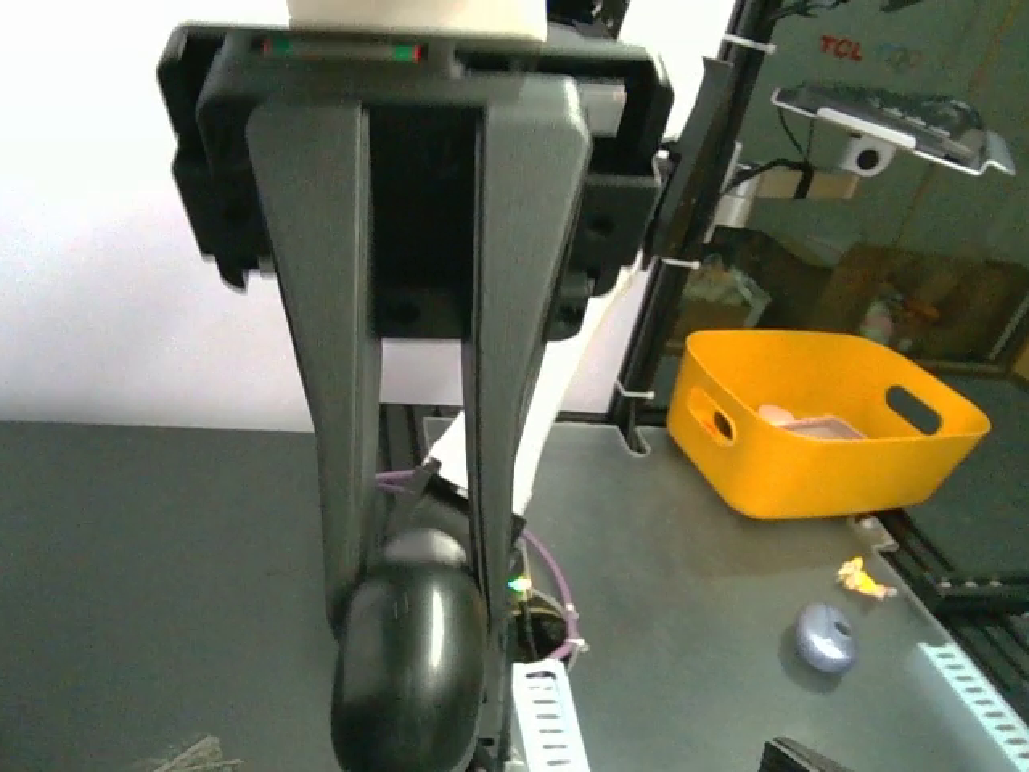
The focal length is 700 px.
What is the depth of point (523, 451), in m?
0.423
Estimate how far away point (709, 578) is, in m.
0.626
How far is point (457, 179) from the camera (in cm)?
13.7
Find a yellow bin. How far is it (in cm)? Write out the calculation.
Location: (785, 475)
Edge pixels: (668, 424), (989, 424)
Size in the image = 989 - 668 = 321 px
Physical size ≈ 33.4 cm
Distance = focal length × physical size / size in the image = 700 × 33.4 / 321 = 72.8 cm
